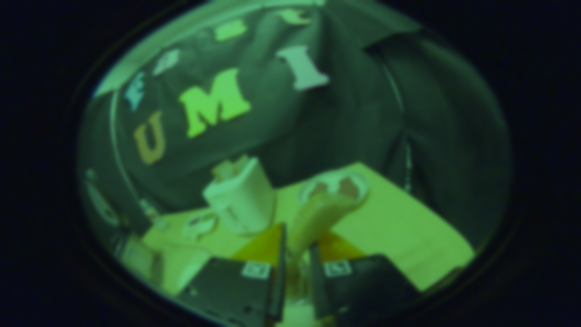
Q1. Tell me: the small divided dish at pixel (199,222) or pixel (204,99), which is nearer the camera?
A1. small divided dish at pixel (199,222)

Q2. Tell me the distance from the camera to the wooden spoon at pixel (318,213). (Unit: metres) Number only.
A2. 0.083

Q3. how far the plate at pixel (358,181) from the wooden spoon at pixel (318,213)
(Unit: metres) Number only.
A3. 0.352

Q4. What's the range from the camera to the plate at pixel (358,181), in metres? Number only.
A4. 0.384

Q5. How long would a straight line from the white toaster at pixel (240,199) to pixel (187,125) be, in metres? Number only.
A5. 0.583

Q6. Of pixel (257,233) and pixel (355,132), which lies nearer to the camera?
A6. pixel (257,233)

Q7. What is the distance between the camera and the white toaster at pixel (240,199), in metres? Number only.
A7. 0.298

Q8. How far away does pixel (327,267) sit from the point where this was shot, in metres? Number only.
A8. 0.059

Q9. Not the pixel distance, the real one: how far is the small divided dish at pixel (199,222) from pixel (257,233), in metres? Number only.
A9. 0.274

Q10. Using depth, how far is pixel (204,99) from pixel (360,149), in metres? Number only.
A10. 0.813

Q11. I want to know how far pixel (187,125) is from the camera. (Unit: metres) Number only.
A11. 0.577

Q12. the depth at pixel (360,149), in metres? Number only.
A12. 0.633

